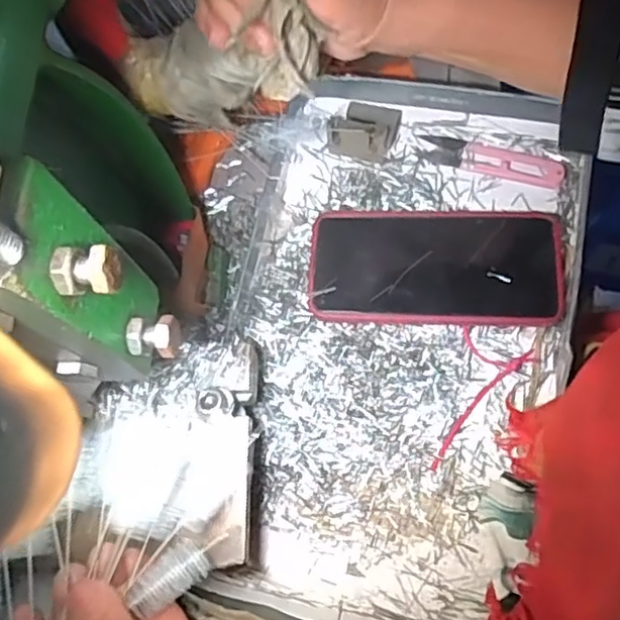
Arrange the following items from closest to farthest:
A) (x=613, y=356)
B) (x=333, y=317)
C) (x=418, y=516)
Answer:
1. (x=613, y=356)
2. (x=418, y=516)
3. (x=333, y=317)

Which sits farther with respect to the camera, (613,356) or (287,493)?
(287,493)

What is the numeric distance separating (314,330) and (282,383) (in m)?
0.041

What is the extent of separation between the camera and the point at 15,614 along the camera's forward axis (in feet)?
0.940

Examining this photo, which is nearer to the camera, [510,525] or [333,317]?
[510,525]

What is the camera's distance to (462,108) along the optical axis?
18.26 inches

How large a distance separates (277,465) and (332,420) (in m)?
0.044

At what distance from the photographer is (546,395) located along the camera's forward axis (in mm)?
399

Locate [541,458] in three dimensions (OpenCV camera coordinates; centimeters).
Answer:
(11.1, 7.2, 30.7)

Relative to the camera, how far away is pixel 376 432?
40.0 centimetres

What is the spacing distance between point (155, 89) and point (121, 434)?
0.191 meters

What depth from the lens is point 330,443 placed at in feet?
1.309

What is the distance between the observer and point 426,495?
1.269 feet

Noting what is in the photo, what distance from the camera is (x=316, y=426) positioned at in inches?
15.77

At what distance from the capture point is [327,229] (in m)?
0.437

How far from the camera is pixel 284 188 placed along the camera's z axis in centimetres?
47.9

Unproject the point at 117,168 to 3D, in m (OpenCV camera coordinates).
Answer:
(-0.109, -0.081, 0.378)

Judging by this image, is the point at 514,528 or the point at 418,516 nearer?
the point at 514,528

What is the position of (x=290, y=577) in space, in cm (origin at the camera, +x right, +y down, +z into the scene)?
(-1.2, 15.7, 37.8)

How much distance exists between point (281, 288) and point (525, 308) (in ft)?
0.518

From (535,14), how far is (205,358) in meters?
0.239

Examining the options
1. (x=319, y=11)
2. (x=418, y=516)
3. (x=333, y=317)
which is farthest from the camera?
(x=333, y=317)

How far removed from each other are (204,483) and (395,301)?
0.166 m
